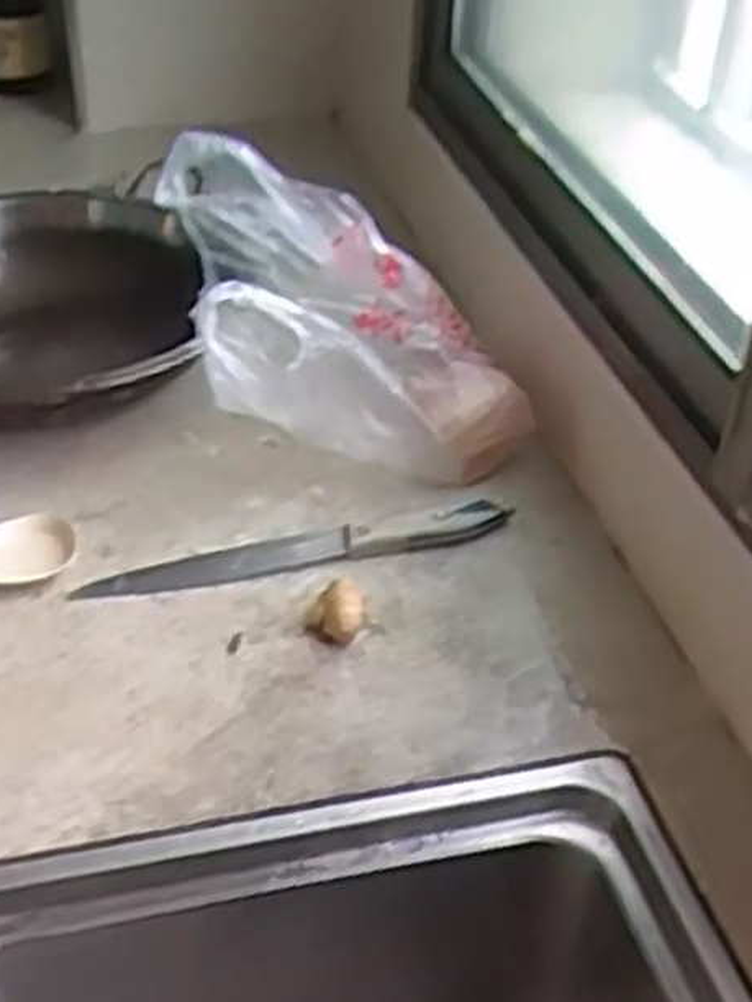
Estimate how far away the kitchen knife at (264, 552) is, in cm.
88.3
